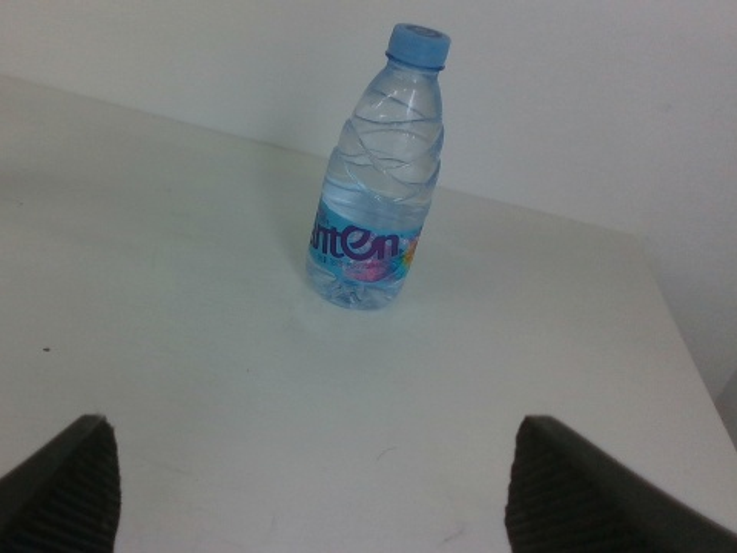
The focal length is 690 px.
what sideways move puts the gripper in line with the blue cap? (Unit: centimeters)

6.1 right

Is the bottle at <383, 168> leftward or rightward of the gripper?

right

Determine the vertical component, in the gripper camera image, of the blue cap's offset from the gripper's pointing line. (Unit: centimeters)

5.9 up

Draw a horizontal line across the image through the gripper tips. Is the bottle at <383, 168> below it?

no

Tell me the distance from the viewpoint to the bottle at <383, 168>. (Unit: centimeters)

37.9

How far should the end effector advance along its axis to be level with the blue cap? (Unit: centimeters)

27.4

